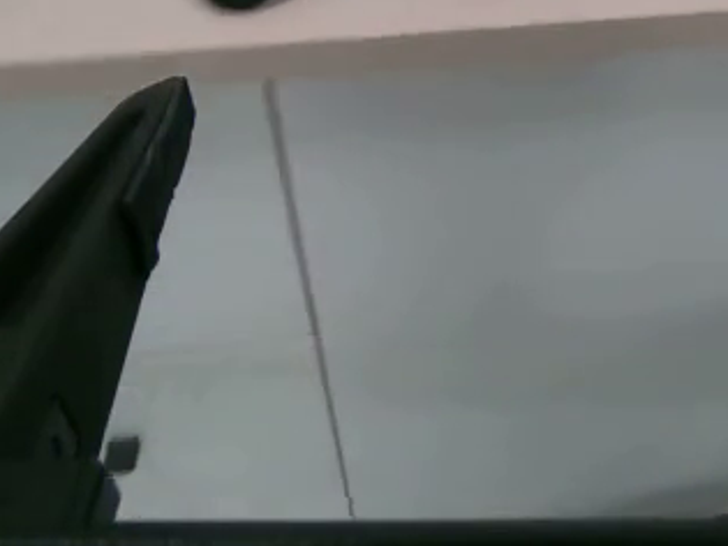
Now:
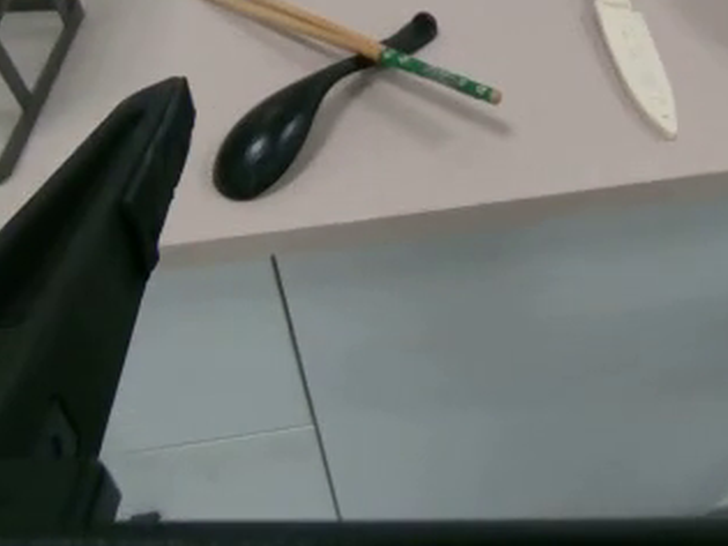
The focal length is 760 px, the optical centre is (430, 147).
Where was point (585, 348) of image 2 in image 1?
[631, 256]
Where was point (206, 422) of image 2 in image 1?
[191, 320]
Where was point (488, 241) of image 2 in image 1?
[530, 90]
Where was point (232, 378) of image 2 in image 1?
[220, 263]
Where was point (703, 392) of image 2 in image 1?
out of view
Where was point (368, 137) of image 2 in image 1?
out of view
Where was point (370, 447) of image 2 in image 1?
[378, 369]
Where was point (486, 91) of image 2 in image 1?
out of view
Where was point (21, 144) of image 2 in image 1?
out of view
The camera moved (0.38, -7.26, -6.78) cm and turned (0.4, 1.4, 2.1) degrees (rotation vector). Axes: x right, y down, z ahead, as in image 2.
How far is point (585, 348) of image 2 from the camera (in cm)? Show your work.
In image 1: (631, 256)
Lens distortion: small
Corrected for the turn = (631, 256) rotated by (-0.4, -1.4, -2.1) degrees = (615, 254)
Parallax in y = 254 - 348 = -94 px
Pixels from centre = 254 - 147 = 107 px
Depth = (focal length * move down - pixels from centre * move ahead) / parallax = (760 * (-7.26) - 107 * (-6.78)) / (-94) = (-5517.6 - (-725.46)) / (-94) = -4792.14 / (-94) = 51.0 cm
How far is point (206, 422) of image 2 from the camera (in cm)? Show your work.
In image 1: (191, 320)
Lens distortion: small
Corrected for the turn = (191, 320) rotated by (-0.4, -1.4, -2.1) degrees = (177, 336)
Parallax in y = 336 - 422 = -86 px
Pixels from centre = 336 - 147 = 189 px
Depth = (focal length * move down - pixels from centre * move ahead) / parallax = (760 * (-7.26) - 189 * (-6.78)) / (-86) = (-5517.6 - (-1281.42)) / (-86) = -4236.18 / (-86) = 49.3 cm
